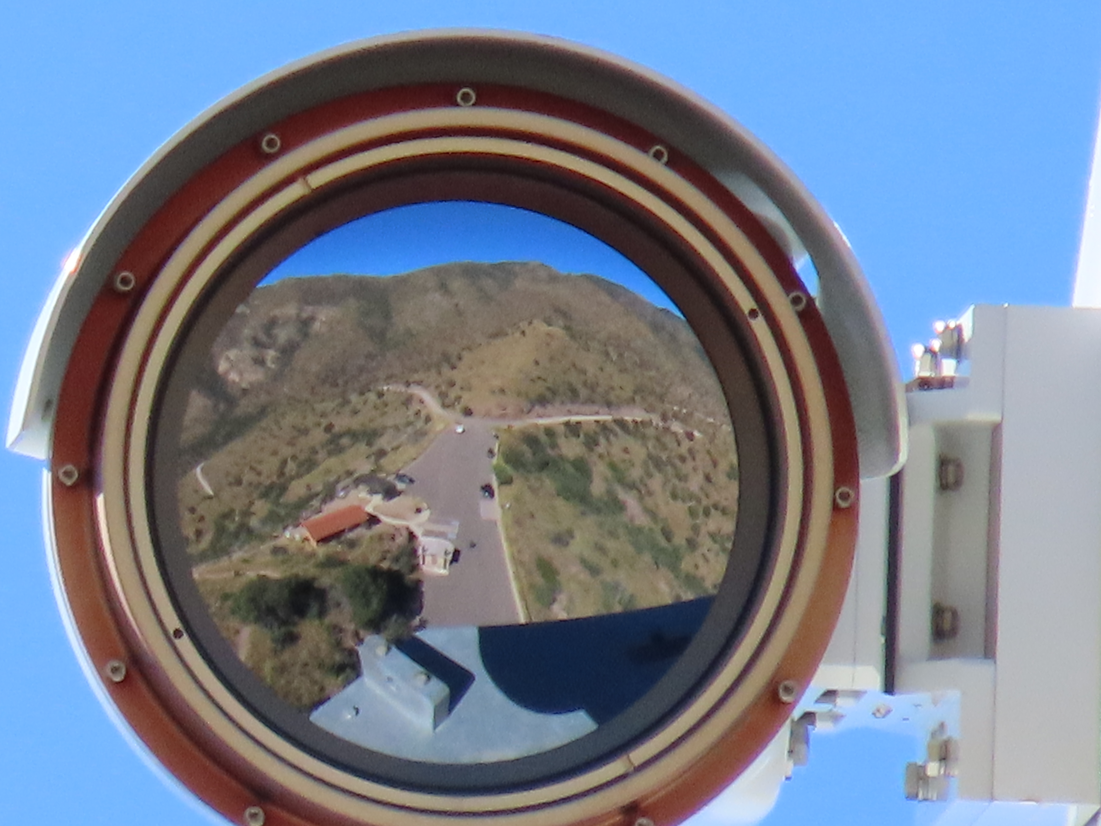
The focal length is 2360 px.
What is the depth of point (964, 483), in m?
0.772
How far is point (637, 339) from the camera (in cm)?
76.7
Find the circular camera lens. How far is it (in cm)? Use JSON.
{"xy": [448, 492], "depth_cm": 78.8}
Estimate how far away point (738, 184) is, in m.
0.716
